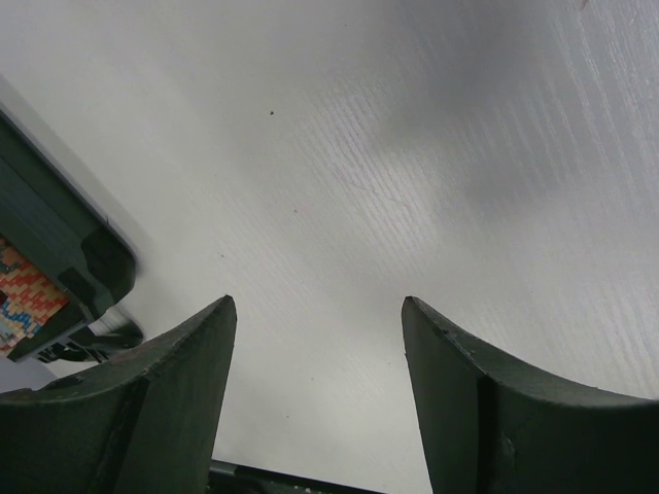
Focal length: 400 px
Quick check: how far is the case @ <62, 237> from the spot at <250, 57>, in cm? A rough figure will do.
roughly 19 cm
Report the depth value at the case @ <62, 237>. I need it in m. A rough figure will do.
roughly 0.27 m
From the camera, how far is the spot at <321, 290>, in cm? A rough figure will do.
roughly 23 cm
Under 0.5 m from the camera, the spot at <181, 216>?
yes
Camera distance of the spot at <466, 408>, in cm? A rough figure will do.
roughly 8 cm
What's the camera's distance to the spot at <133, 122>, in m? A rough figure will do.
roughly 0.21 m
